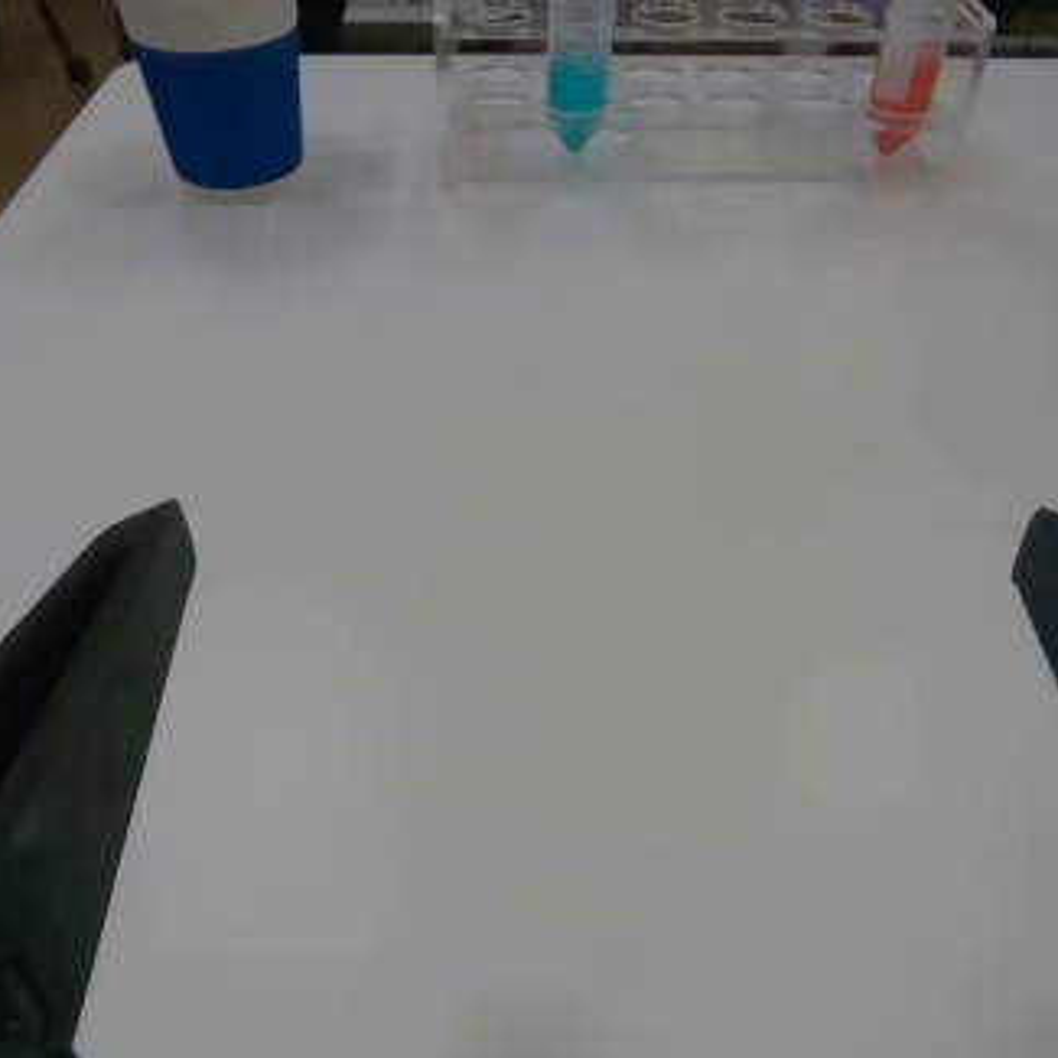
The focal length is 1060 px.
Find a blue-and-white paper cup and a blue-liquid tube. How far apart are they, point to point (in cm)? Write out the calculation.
Blue-and-white paper cup: pixel (219, 47), depth ~ 42.3 cm
Blue-liquid tube: pixel (574, 86), depth ~ 45.8 cm
Difference across the image ~ 14.5 cm
Depth difference = 45.8 - 42.3 = 3.5 cm
Straight-line distance = sqrt(difference across the image**2 + depth difference**2) = sqrt(14.5**2 + 3.5**2) = 14.9 cm
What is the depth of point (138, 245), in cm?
44.8
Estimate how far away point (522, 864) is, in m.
0.249
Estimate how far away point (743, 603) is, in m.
0.307
